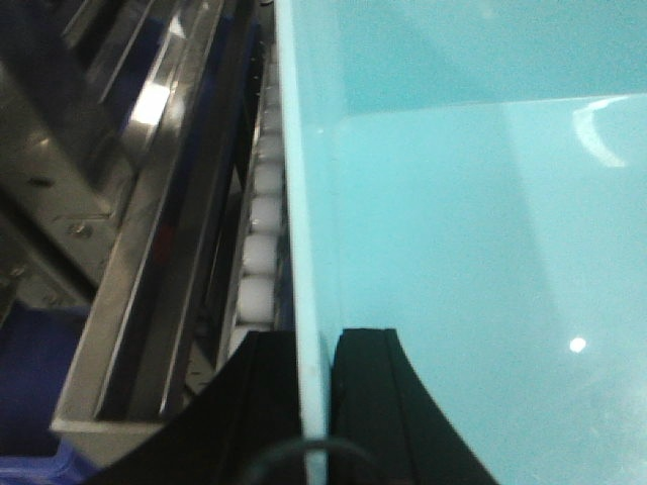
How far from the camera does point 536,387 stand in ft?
0.614

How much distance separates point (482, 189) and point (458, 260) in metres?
0.031

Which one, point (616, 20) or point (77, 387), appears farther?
point (77, 387)

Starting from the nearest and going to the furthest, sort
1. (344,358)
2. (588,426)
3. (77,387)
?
(344,358)
(588,426)
(77,387)

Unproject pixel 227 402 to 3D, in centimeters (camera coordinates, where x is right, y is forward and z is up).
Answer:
(-1.4, 8.1, -2.9)

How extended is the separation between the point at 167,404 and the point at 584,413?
0.750 ft

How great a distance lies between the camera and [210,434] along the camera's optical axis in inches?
2.88

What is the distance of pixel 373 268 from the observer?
8.37 inches

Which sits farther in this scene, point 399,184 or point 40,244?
point 40,244

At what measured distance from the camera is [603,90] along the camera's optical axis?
8.85 inches

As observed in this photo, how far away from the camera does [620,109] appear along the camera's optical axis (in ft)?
0.751

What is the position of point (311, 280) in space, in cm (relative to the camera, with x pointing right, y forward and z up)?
(0.0, 10.2, -1.2)

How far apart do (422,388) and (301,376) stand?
2.2 centimetres

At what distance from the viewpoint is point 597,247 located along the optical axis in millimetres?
205

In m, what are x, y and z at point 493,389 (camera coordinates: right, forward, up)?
(0.067, 0.189, -0.063)

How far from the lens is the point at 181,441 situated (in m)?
0.072

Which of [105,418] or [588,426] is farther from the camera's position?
[105,418]

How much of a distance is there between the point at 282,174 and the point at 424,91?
0.212 m

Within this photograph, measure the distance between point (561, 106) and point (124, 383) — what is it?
10.92 inches

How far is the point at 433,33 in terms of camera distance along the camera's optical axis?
20.4 centimetres

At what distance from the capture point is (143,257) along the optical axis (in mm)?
330

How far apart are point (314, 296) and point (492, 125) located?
0.157 m

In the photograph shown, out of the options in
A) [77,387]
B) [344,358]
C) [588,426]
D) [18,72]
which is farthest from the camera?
[77,387]
